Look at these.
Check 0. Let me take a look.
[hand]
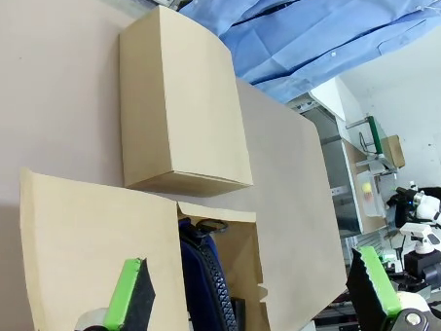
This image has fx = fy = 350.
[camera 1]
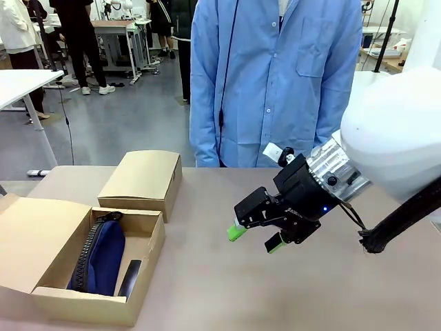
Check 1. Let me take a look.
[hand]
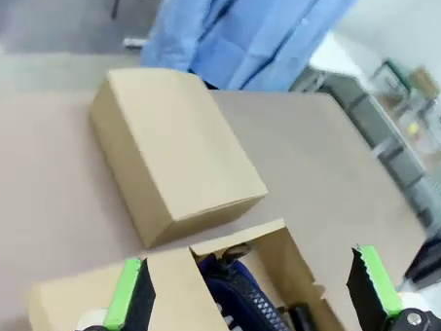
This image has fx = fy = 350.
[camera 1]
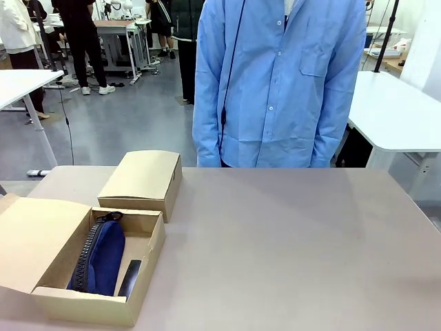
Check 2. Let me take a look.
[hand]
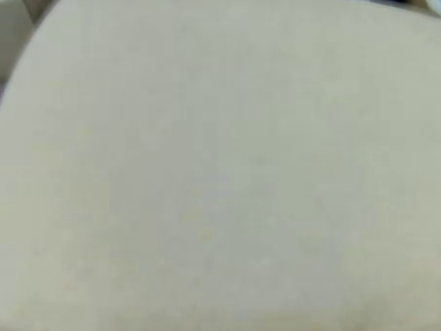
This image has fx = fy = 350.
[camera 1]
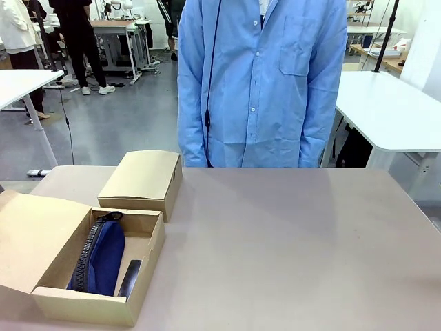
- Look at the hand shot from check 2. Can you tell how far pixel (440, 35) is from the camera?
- 0.17 m.
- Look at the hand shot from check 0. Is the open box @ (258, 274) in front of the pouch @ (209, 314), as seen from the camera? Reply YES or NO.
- NO.
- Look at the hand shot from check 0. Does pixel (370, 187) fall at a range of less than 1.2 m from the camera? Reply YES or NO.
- NO.
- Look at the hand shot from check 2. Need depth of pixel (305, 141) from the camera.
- 0.13 m.
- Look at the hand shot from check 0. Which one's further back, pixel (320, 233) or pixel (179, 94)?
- Pixel (320, 233).
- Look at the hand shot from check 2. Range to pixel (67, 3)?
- 0.17 m.
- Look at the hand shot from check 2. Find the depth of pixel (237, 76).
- 0.14 m.
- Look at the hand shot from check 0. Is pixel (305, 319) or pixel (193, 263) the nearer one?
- Pixel (193, 263).
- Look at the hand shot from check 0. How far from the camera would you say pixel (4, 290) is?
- 0.28 m.
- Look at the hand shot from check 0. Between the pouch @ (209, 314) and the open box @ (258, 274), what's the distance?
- 0.14 m.
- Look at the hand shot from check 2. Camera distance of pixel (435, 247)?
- 0.10 m.
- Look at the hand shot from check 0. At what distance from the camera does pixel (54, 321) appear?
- 0.21 m.
